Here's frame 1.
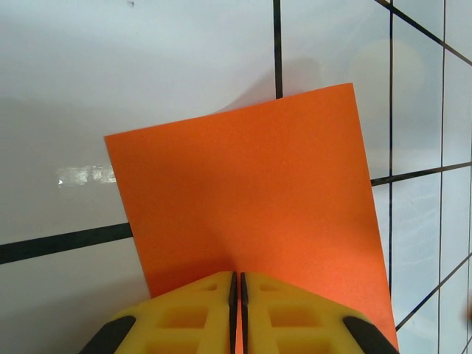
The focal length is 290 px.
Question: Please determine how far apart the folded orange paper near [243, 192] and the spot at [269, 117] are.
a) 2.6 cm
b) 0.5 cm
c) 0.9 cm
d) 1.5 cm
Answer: a

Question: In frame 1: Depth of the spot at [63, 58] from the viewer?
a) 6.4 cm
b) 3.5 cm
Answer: a

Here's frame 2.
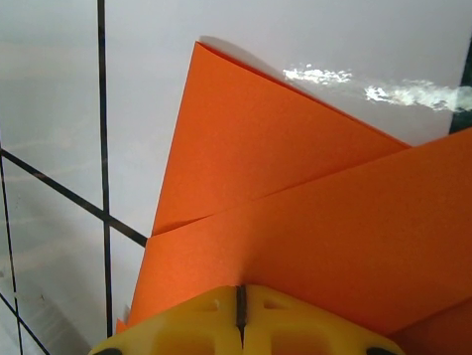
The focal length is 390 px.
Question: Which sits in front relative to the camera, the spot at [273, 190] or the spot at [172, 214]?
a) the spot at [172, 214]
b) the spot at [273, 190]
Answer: b

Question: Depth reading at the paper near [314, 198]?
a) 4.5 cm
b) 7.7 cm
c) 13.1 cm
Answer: b

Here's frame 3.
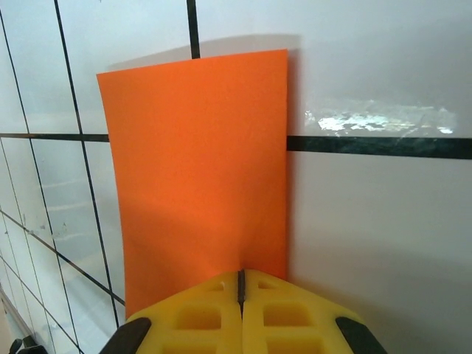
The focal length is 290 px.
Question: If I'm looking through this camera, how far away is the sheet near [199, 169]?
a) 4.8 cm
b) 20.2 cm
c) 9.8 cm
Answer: c

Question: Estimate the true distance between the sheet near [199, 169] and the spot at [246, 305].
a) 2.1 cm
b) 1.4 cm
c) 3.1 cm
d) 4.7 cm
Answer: d

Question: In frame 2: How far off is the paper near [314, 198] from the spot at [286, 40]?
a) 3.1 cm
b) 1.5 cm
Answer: a

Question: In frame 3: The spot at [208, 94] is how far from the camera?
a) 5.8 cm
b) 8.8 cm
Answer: b

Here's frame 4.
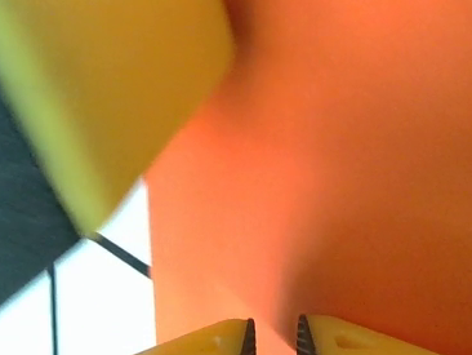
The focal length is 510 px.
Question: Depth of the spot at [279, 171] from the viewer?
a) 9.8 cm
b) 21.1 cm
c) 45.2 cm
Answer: a

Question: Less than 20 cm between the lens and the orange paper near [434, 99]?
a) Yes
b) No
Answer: a

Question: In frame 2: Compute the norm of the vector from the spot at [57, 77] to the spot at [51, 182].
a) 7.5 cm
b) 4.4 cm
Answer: b

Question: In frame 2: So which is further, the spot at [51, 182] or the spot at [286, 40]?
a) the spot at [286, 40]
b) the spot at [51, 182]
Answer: b

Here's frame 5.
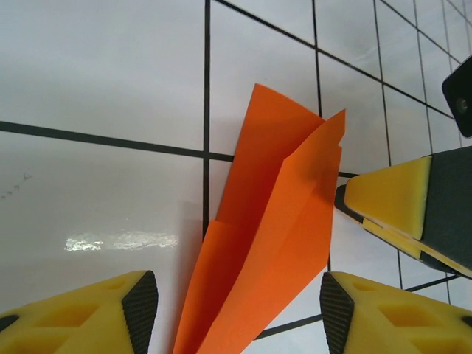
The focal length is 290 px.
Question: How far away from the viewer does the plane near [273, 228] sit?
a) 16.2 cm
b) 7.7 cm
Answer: a

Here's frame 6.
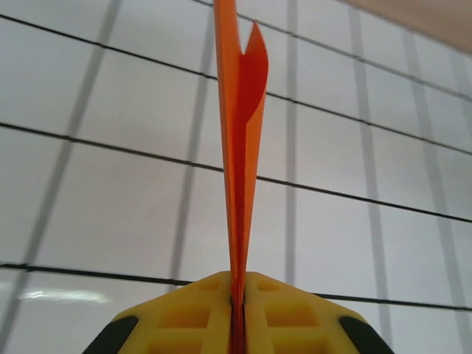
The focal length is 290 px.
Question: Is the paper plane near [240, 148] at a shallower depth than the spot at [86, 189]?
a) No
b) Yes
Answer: b

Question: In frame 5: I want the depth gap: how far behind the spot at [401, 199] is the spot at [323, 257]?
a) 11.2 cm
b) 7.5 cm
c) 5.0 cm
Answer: b

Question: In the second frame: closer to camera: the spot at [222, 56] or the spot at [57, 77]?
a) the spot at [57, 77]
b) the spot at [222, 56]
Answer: b

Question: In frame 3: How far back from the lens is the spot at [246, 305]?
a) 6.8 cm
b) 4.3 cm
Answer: a

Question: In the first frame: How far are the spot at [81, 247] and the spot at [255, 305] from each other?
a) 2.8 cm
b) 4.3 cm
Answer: b

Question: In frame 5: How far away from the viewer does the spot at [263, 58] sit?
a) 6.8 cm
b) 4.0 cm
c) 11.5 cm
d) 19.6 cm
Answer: d

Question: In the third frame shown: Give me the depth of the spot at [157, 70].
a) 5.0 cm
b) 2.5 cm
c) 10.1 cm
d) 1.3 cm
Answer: c

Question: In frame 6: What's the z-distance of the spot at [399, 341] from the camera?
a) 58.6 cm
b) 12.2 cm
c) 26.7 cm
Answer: c

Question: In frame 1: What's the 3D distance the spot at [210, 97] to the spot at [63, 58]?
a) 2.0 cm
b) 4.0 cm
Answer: b

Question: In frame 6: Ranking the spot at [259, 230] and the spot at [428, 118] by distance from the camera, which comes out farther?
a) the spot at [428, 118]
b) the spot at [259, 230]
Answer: a

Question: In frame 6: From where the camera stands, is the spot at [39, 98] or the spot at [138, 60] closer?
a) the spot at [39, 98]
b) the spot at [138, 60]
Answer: a

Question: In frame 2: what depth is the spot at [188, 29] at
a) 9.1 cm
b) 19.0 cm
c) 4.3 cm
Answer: a

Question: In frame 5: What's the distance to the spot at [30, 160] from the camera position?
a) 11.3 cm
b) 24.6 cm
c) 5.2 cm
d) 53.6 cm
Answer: a

